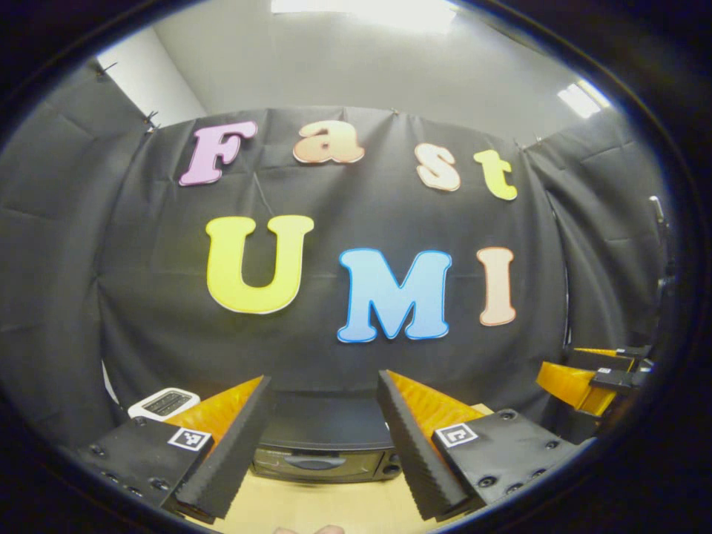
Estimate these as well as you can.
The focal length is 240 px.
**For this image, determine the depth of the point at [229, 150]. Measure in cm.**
73.3 centimeters

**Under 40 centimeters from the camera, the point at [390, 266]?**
no

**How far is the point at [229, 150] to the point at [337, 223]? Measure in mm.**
560 millimeters

